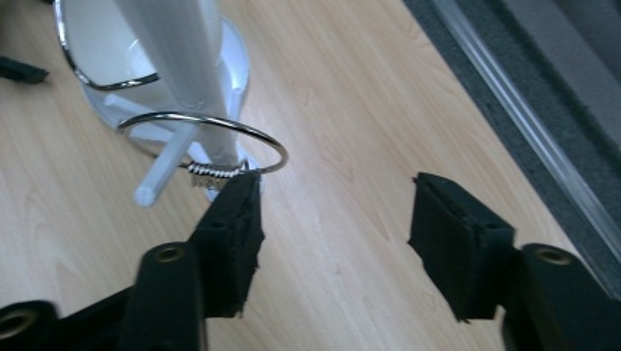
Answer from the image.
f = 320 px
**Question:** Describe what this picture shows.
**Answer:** A robot gripper's dark jaws are open above a light wood-grain surface, near a white stand with pegs and shiny metal rings.

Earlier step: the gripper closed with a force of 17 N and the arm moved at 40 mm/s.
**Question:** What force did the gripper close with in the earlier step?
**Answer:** The gripper closed with a force of 17 N.

**Question:** Guess how far the post near <182, 66> is from the lens.
**Answer:** 0.101 meters

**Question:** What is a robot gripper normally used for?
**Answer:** It is used to grasp, hold and move objects.

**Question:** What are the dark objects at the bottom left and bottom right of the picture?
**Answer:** The jaws of a gripper

